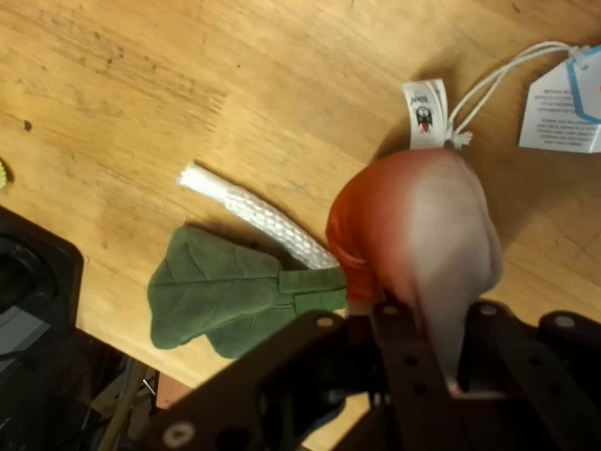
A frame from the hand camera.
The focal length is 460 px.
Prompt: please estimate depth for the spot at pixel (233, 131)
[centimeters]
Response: 21.8

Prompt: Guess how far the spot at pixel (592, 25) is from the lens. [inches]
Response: 5.9

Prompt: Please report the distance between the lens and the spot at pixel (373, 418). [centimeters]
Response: 8.9

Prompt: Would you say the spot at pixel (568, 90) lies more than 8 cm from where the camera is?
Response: Yep

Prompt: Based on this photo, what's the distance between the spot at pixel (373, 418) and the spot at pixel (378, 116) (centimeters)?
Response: 13.3

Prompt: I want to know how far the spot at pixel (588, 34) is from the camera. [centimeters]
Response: 15.2

